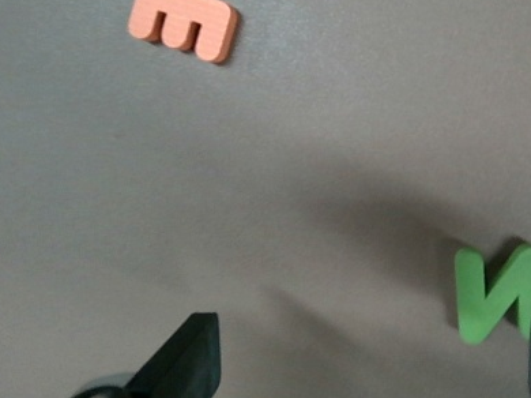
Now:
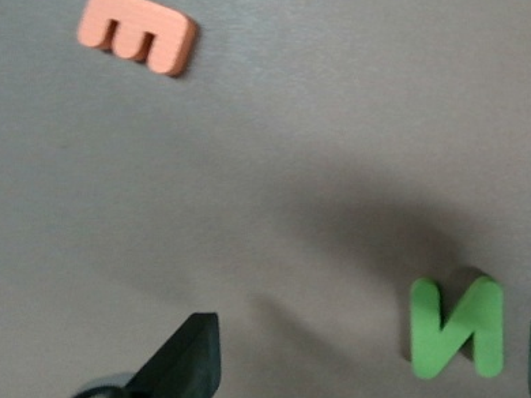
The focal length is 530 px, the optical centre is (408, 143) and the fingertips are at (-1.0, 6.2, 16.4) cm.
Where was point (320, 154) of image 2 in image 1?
[361, 133]
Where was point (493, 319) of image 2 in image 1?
out of view
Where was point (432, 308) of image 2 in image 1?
[476, 276]
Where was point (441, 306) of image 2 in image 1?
[485, 273]
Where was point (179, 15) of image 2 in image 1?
[222, 4]
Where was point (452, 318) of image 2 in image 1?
[496, 285]
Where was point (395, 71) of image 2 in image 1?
[430, 50]
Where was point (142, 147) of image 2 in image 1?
[191, 133]
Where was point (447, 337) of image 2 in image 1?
[492, 303]
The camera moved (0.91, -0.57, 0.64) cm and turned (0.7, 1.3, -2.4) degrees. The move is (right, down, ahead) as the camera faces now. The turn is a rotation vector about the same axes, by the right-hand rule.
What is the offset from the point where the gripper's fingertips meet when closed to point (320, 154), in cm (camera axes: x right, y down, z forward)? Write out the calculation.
Same point in image 1: (361, 133)
Lens distortion: small
Corrected for the turn = (361, 133) rotated by (-0.7, -1.3, 2.4) degrees = (349, 137)
Parallax in x = 349 - 320 = 29 px
Pixels from centre = 349 - 408 = -59 px
Depth = (focal length * move right - pixels from centre * move ahead) / parallax = (530 * 0.91 - (-59) * 0.64) / 29 = (482.3 - (-37.76)) / 29 = 520.06 / 29 = 17.9 cm
Right of the camera = (x - centre x) * depth / focal length = (320 - 408) * 17.9 / 530 = -3.0 cm
Down from the camera = (y - centre y) * depth / focal length = (154 - 143) * 17.9 / 530 = 0.4 cm
Offset = (right, down, depth) - fingertips = (-3.0, 0.4, 17.9) - (-1.0, 6.2, 16.4) = (-2.0, -5.8, 1.5) cm
If I closed now, would that point be between the fingertips? no
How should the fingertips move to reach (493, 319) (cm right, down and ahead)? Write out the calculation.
Same point in image 1: out of view, so can't triangulate
Estimated depth: about 17.1 cm
Right of the camera = (x - centre x) * depth / focal length = (493 - 408) * 17.1 / 530 = 2.7 cm
Down from the camera = (y - centre y) * depth / focal length = (319 - 143) * 17.1 / 530 = 5.7 cm
Offset = (right, down, depth) - fingertips = (2.7, 5.7, 17.1) - (-1.0, 6.2, 16.4) = (3.7, -0.5, 0.7) cm
If I closed now, would that point be between the fingertips? maybe
